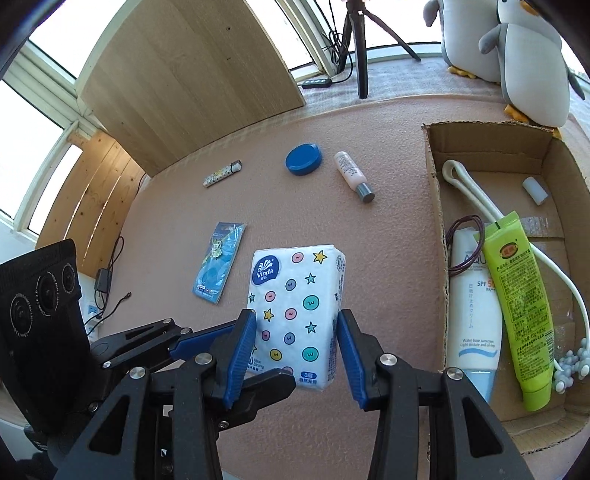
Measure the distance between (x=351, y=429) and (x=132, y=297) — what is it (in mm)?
471

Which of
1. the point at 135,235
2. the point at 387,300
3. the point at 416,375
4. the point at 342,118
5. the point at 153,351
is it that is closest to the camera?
the point at 416,375

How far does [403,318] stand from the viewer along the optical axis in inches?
6.70

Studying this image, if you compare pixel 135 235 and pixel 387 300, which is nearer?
pixel 387 300

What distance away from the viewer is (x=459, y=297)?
13.1 centimetres

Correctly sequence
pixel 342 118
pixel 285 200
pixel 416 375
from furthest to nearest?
pixel 342 118
pixel 285 200
pixel 416 375

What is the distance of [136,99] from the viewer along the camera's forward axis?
387mm

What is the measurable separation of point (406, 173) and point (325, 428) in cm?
27.1

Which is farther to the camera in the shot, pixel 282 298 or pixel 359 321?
pixel 359 321

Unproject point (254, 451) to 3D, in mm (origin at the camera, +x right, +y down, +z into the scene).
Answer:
(-44, 222, 164)

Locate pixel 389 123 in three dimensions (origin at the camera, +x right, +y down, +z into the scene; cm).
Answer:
(12.9, -16.2, 26.8)

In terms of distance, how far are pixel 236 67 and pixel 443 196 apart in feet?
1.306

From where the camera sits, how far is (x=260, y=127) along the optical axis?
1.354 feet

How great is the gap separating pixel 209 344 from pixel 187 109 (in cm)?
50.1

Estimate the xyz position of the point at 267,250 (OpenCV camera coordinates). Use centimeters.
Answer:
(-1.6, 0.6, 13.5)

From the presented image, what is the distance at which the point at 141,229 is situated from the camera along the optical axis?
19.51 inches

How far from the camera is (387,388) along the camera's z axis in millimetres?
61

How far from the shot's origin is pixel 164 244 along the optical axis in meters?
0.398

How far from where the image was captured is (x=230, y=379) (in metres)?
0.066

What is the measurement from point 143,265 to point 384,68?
64.4 cm

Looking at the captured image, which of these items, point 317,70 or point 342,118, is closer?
point 342,118

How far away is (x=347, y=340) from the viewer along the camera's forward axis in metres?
0.089

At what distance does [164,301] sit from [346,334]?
1.114ft
